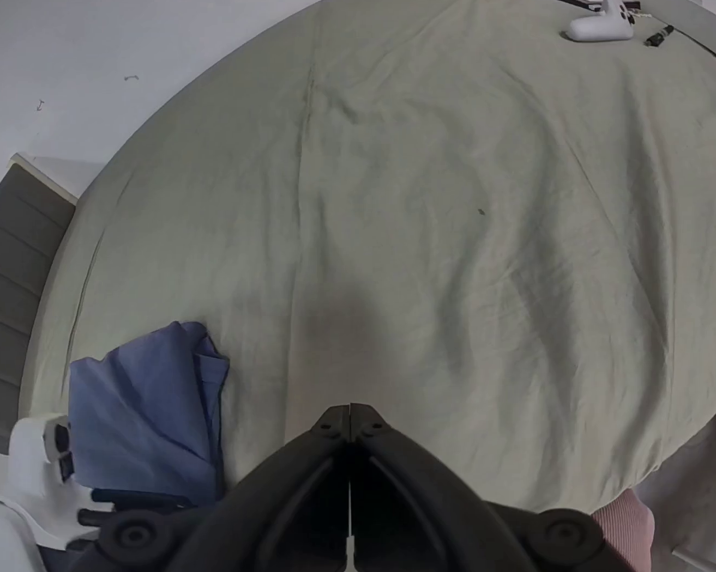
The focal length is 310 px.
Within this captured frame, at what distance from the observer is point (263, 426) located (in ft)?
0.60

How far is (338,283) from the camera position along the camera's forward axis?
208mm

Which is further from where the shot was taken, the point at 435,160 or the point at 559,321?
the point at 435,160

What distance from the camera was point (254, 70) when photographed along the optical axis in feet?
1.65

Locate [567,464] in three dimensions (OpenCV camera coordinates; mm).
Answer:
(104, 88, 114)

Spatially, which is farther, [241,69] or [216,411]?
[241,69]

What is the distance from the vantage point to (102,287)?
0.38m

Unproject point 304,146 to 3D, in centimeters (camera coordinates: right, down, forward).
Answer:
(-5.5, -14.3, 29.4)

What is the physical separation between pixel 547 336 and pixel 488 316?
0.115ft

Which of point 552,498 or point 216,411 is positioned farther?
point 216,411

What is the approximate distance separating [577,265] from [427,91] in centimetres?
22.1

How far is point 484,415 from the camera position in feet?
0.47

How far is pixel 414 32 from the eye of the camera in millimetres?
335

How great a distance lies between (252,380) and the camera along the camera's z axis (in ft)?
0.66

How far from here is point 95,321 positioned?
346 mm

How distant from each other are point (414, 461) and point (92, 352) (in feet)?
1.49

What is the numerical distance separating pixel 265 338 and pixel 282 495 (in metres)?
0.16
